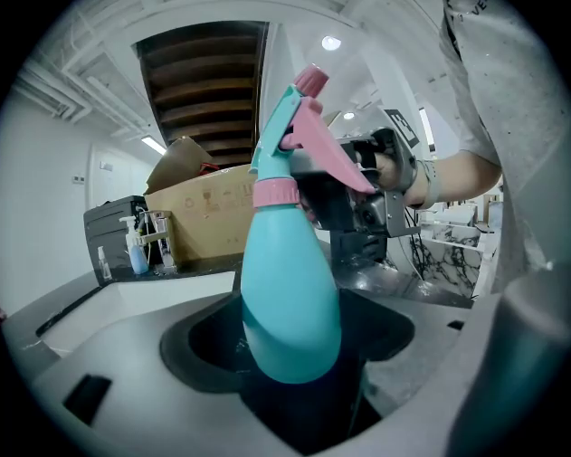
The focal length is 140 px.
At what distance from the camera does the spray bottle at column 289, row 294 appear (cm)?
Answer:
6.7 centimeters
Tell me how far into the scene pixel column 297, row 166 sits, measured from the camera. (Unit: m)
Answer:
0.102 meters
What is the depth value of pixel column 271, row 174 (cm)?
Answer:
8.2 centimeters
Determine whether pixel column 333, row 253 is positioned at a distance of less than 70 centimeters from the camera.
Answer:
Yes
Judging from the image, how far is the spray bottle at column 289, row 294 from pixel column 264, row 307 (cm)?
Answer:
1.6 centimeters
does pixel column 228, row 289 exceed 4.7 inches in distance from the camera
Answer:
Yes
